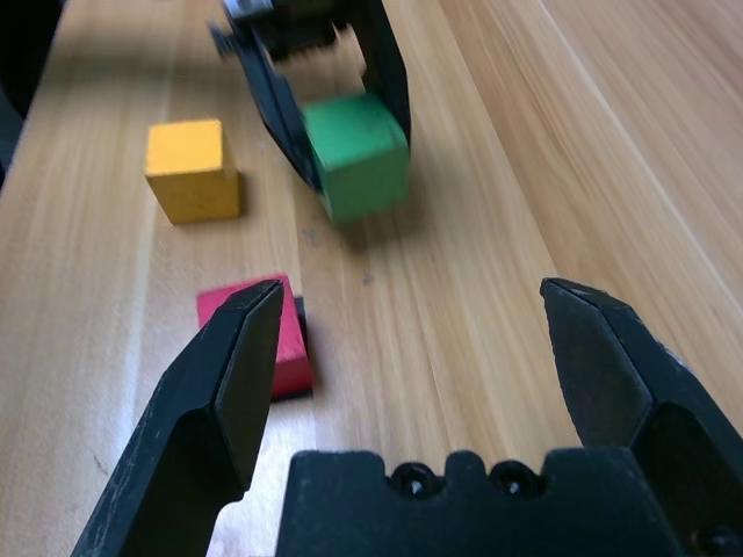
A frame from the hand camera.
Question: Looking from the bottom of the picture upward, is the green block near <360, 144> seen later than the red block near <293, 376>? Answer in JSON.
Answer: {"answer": "yes"}

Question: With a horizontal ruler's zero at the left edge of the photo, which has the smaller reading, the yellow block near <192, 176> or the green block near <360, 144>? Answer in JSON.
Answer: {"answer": "the yellow block"}

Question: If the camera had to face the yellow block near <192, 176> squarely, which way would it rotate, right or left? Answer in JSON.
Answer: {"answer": "left"}

